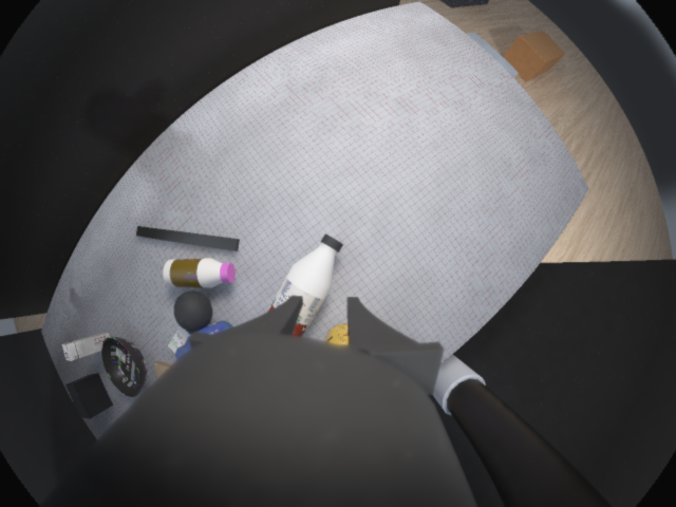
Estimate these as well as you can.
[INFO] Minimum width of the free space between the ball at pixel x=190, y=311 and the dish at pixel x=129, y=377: 6.6in
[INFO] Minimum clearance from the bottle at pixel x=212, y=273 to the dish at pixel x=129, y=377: 7.3in
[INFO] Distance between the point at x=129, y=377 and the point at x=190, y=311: 12.9in
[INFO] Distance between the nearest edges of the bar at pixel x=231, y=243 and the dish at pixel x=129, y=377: 8.5in
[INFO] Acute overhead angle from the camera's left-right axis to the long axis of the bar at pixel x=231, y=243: 8°
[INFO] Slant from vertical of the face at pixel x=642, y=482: 0°
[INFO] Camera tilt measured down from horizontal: 88°
